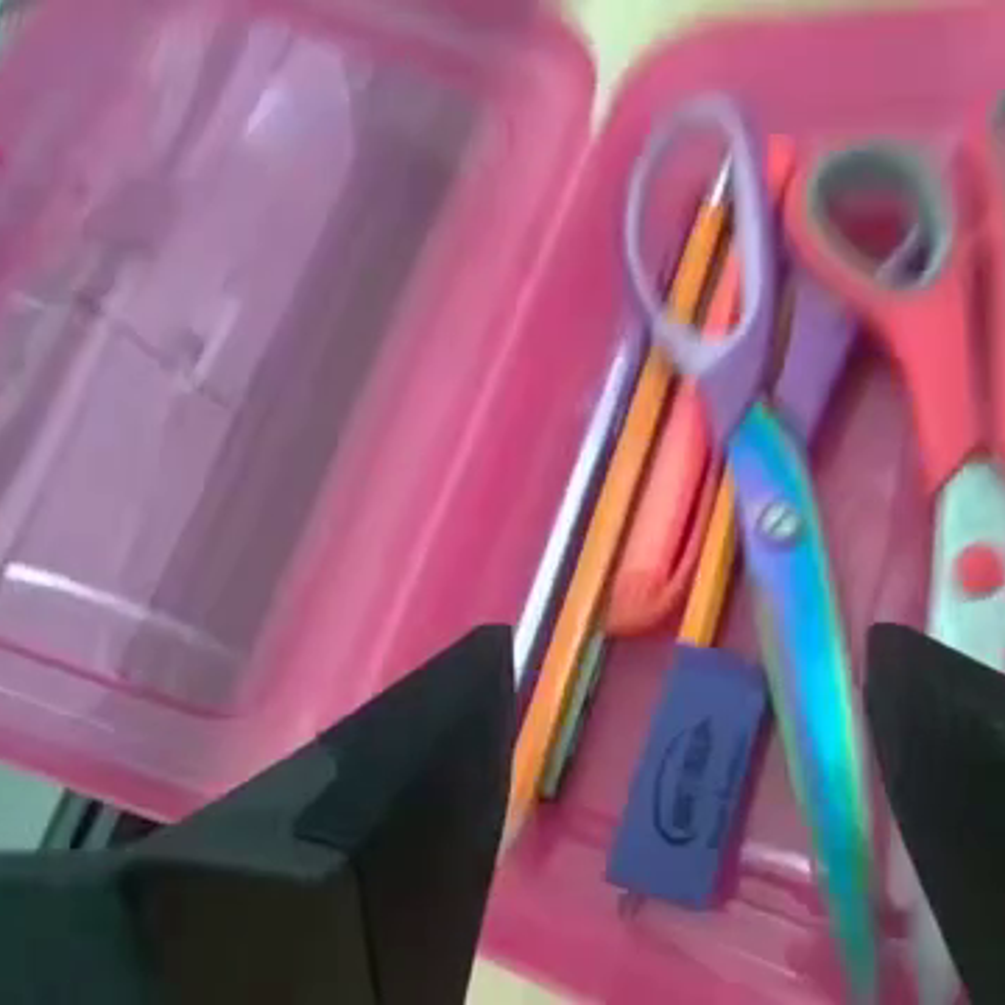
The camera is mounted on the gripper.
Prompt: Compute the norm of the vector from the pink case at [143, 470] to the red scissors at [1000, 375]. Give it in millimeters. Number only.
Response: 207

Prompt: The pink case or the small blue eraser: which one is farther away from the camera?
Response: pink case

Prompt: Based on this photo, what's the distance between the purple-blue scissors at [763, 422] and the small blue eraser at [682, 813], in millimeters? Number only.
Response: 83

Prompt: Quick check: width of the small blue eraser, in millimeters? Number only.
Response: 22

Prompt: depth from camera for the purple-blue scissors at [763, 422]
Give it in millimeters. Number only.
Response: 197

